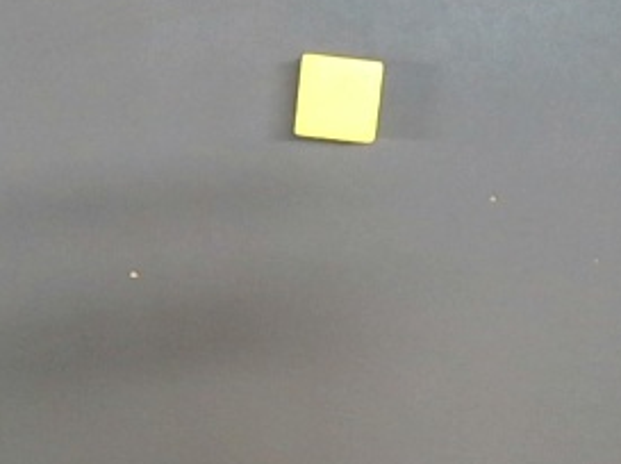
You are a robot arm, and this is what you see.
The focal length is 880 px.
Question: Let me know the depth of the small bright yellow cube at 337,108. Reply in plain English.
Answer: 0.540 m from the camera.

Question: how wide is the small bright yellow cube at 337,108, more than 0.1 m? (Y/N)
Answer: N

